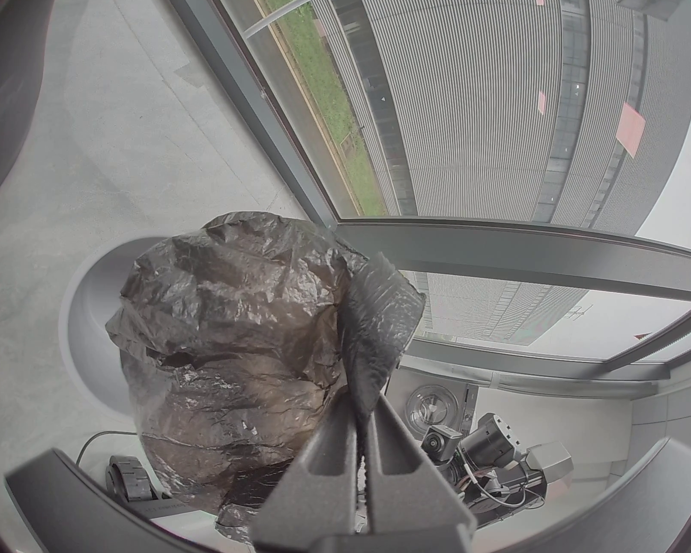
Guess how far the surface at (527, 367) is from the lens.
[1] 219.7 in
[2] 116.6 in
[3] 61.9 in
[3] 61.9 in
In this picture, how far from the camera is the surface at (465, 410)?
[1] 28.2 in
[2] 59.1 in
[2] 59.1 in
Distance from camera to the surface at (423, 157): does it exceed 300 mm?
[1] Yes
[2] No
[1] Yes
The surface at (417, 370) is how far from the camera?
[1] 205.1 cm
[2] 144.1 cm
[1] 205.1 cm
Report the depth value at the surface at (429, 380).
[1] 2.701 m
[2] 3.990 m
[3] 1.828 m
[3] 1.828 m
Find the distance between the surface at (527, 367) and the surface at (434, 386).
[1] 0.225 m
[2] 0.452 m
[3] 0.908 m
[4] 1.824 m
[3] 0.908 m
